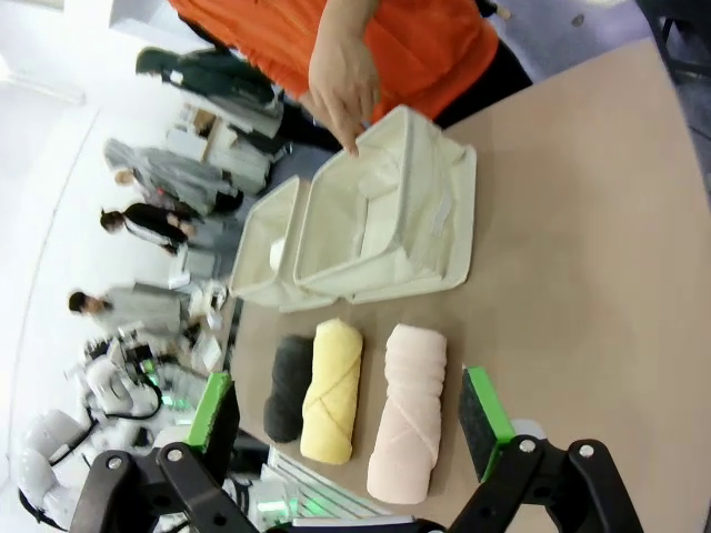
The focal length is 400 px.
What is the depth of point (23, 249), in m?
3.595
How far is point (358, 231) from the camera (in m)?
0.735
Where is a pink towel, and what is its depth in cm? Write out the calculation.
Position in the image: (407, 413)
Endpoints: (382, 411), (439, 420)
Apparent span = √((439 - 382)² + (420 - 411)²) = 58 px
True span ≈ 6.9 cm
Distance = focal length · true span / apparent span = 400 · 6.9 / 58 = 47.6 cm
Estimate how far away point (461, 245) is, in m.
0.512
